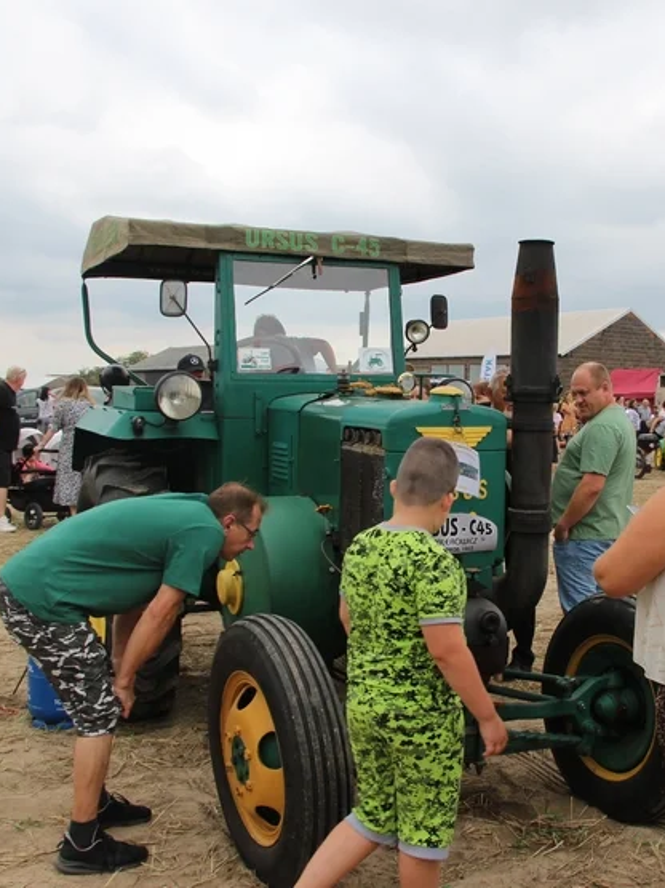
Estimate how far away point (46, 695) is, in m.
4.61
